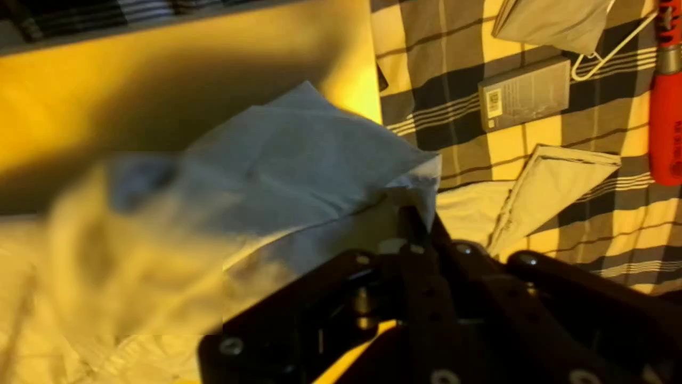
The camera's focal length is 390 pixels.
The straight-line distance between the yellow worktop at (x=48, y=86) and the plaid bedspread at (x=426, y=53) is sixty centimetres.
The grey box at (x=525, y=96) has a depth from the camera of seventy-nine centimetres.
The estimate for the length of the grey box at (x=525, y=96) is eighteen centimetres.
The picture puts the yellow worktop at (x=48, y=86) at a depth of twenty-nine centimetres.
